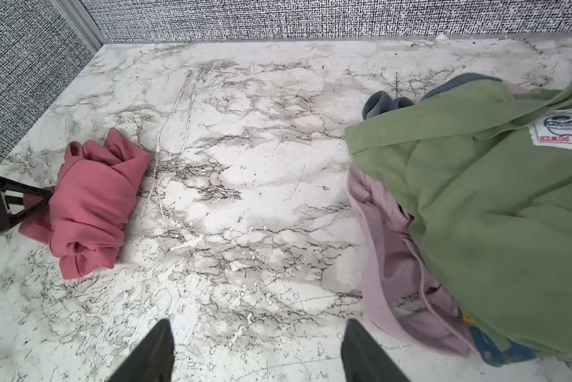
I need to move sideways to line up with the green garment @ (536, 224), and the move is 18 centimeters to the right.
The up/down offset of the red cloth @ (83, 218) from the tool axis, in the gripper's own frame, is 11 centimeters down.
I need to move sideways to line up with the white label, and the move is 24 centimeters to the right.
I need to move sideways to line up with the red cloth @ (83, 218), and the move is 22 centimeters to the left.
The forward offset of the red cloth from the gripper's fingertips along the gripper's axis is 23 centimeters.
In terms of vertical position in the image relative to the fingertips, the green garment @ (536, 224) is further up.
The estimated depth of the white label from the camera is 20 centimeters.
